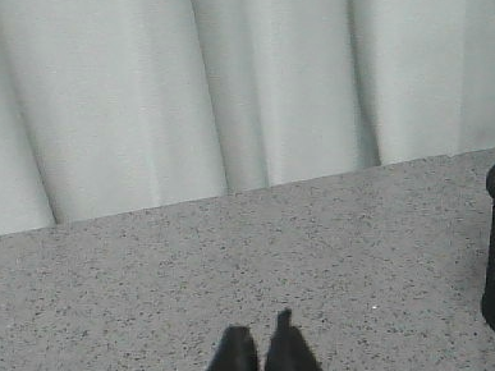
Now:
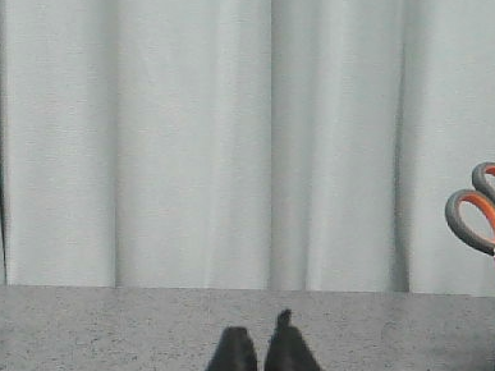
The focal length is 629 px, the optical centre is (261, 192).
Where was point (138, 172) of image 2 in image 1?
[45, 87]
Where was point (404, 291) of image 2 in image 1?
[376, 163]
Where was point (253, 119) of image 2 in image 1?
[168, 5]
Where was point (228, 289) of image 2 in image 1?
[181, 203]
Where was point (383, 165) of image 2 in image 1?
[335, 29]
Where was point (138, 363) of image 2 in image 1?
[90, 341]
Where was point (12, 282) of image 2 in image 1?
out of view
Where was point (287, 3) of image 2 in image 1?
out of view
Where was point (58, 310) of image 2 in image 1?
out of view
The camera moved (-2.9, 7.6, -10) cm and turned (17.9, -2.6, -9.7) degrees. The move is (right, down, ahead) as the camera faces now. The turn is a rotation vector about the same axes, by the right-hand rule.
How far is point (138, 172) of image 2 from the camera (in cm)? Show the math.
Same point in image 1: (45, 87)
Lens distortion: small
Corrected for the turn = (45, 87) rotated by (-17.9, 2.6, 9.7) degrees = (82, 252)
Shift in y = 252 − 172 = 80 px
Pixels from centre = 252 − 192 = 60 px
Depth = (focal length × move down − pixels from centre × move ahead) ÷ shift = (629 × 7.6 − 60 × (-10)) ÷ 80 = (4780.4 − (-600)) ÷ 80 = 5380.4 ÷ 80 = 67.3 cm
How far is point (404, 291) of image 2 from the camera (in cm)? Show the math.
Same point in image 1: (376, 163)
Lens distortion: small
Corrected for the turn = (376, 163) rotated by (-17.9, 2.6, 9.7) degrees = (397, 387)
Shift in y = 387 − 291 = 96 px
Pixels from centre = 387 − 192 = 195 px
Depth = (focal length × move down − pixels from centre × move ahead) ÷ shift = (629 × 7.6 − 195 × (-10)) ÷ 96 = (4780.4 − (-1950)) ÷ 96 = 6730.4 ÷ 96 = 70.1 cm
